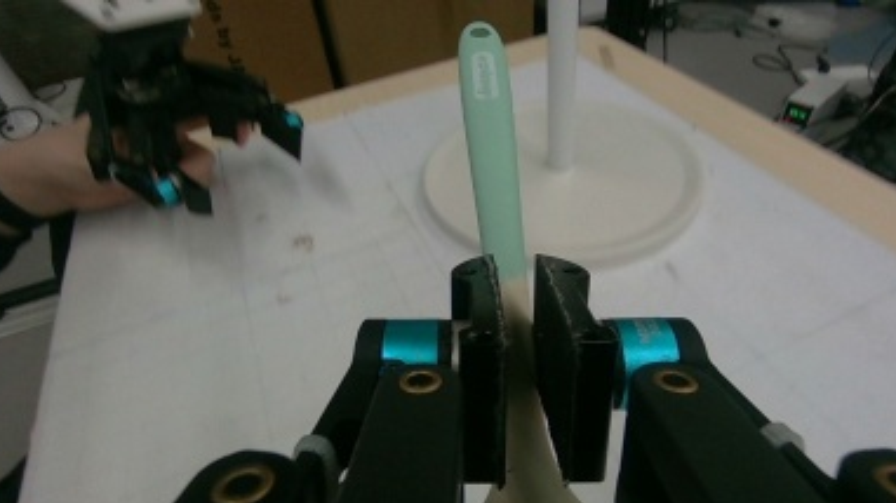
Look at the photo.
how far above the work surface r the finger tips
5.9 in.
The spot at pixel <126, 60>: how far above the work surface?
4.9 in.
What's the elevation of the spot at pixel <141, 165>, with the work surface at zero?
3.1 in.
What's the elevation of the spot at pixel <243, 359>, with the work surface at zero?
0.0 in.
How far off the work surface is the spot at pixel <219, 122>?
2.4 in.
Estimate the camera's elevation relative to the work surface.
9.2 in.
